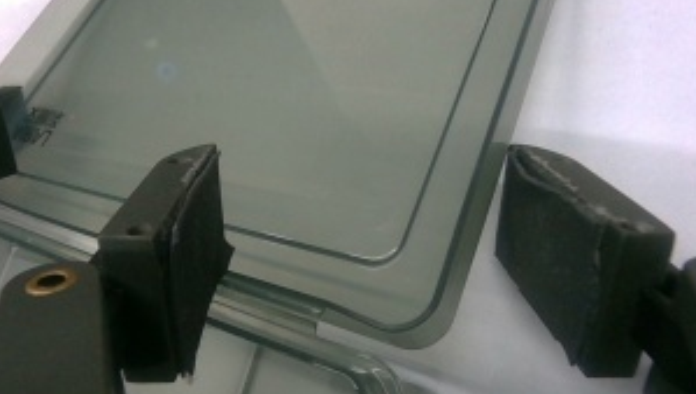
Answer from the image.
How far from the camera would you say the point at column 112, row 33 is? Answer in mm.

218 mm

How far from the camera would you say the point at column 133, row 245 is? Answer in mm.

67 mm

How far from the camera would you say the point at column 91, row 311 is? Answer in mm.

61 mm

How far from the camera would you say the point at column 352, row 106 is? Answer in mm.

139 mm

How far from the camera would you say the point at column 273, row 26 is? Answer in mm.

172 mm

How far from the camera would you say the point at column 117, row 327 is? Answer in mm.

70 mm

